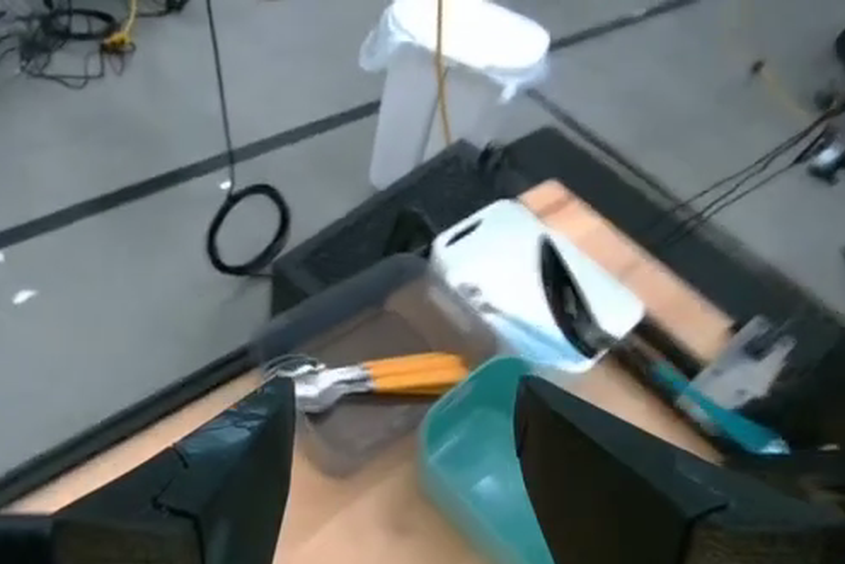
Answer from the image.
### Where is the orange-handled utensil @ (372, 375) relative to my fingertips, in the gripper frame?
right: 0.9 cm; down: 18.2 cm; forward: 37.9 cm

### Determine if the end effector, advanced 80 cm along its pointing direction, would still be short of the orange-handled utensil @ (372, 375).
no

